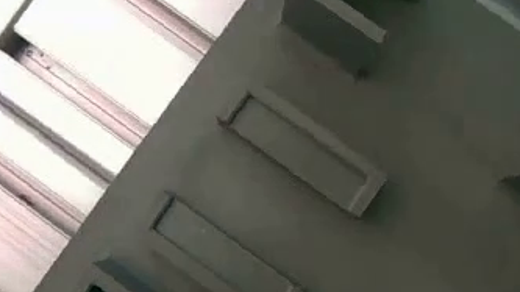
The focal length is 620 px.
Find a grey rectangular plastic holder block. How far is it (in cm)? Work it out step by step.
Pixel: (261, 119)
Opposite edges: (237, 101), (374, 196)
Span in the image = sqrt((374 - 237)^2 + (196 - 101)^2) = 167 px
Physical span ≈ 5.5 cm
Distance = focal length * physical span / span in the image = 620 * 5.5 / 167 = 20.4 cm
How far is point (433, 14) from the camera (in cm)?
21.5
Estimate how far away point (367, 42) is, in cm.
18.3
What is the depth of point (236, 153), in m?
0.215
